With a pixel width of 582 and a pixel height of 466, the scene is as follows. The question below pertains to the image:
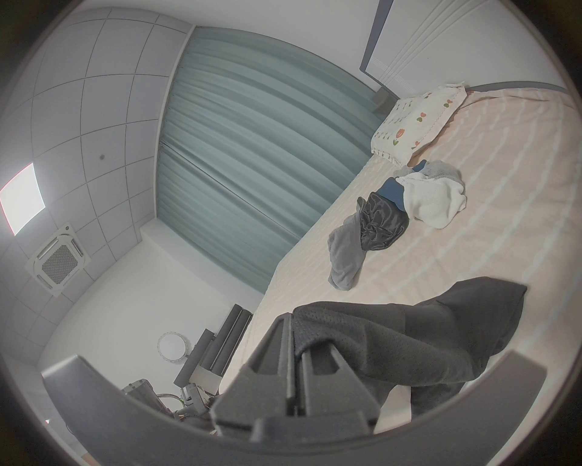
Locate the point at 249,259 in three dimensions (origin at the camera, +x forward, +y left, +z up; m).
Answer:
(2.462, 0.664, -0.417)

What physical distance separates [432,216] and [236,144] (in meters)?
1.788

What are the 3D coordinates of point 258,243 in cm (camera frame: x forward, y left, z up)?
(220.0, 45.2, -13.6)

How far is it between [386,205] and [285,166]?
4.329 ft

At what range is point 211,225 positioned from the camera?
2.297m

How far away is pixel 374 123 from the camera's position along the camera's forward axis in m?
1.131

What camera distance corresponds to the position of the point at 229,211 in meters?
2.035

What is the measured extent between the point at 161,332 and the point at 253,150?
3.047 meters

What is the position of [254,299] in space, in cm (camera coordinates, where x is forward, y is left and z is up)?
(280.0, 67.7, -124.0)

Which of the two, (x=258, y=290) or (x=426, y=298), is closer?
(x=426, y=298)

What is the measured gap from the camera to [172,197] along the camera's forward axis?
2.231 metres

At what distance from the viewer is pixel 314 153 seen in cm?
138.4

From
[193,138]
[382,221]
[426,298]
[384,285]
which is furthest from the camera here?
[193,138]

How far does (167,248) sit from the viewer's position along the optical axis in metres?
2.455

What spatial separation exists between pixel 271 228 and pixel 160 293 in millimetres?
2388

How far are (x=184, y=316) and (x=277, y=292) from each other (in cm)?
229.8

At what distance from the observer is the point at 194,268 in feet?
8.312

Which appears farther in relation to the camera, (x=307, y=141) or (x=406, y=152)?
(x=307, y=141)

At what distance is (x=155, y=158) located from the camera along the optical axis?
183.1cm

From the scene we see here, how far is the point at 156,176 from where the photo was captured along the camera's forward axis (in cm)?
205.3

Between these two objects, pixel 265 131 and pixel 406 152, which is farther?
pixel 265 131

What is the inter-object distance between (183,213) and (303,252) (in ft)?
7.563

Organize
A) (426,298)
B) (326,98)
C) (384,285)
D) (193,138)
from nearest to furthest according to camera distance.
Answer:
(426,298) → (384,285) → (326,98) → (193,138)
